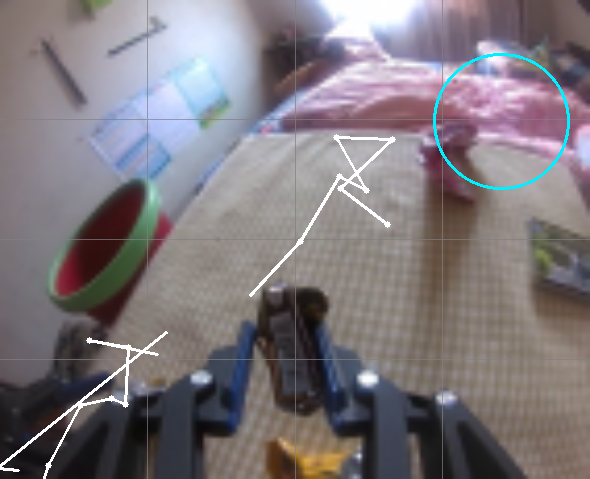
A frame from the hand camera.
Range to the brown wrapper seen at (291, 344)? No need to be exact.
Seen from the camera, the brown wrapper seen at (291, 344) lies at a depth of 0.1 m.
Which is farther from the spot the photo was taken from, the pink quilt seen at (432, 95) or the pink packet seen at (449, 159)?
Of the pink quilt seen at (432, 95) and the pink packet seen at (449, 159), the one with the larger depth is the pink quilt.
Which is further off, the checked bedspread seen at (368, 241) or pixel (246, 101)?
Between the checked bedspread seen at (368, 241) and pixel (246, 101), the object deeper in the scene is pixel (246, 101).
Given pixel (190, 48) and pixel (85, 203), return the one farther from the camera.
Comparing how far pixel (190, 48) and pixel (85, 203) are from the camera, the farther is pixel (190, 48).
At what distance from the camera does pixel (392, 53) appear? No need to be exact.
Pixel (392, 53) sits 2.0 m from the camera.
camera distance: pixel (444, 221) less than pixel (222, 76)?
yes
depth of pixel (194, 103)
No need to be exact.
The z-distance from the camera to pixel (194, 103) is 1.8 m.
